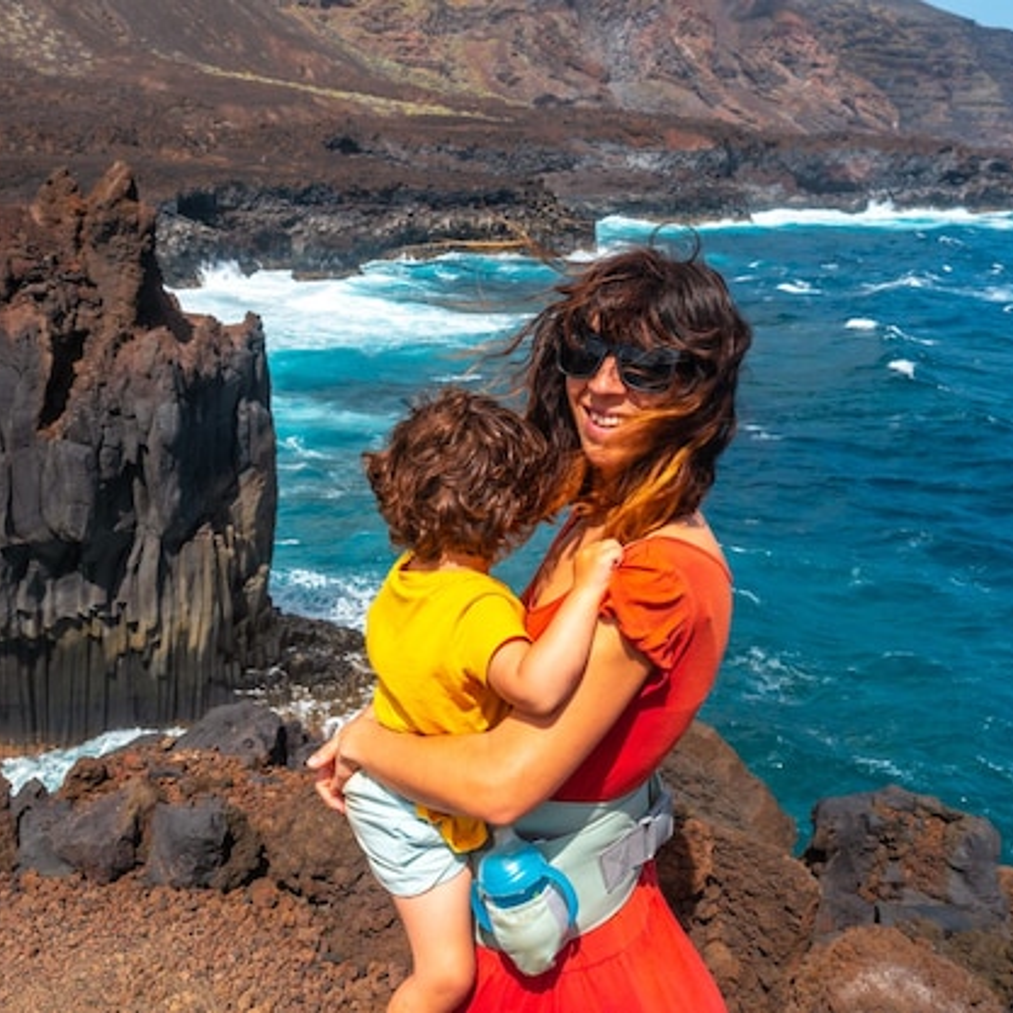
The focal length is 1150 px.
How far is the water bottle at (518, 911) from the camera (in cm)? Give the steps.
Edge pixels: (475, 857), (571, 940)
Actual size ≈ 23.7 cm
Apparent size = √((571 − 475)² + (940 − 857)²) = 127 px
Depth = focal length × actual size / apparent size = 1150 × 23.7 / 127 = 214.6 cm
